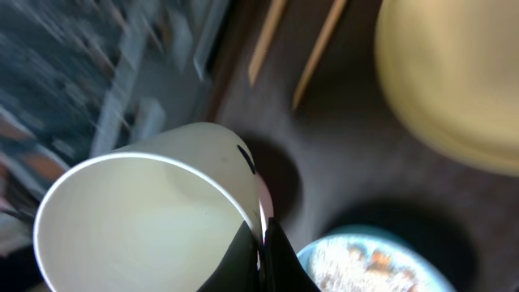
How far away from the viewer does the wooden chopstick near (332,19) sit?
Approx. 21.6 cm
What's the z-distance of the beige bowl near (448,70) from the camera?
Approx. 18.7 cm
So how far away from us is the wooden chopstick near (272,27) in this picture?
Approx. 23.9 cm
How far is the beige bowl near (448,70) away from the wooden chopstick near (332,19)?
Approx. 9.5 cm
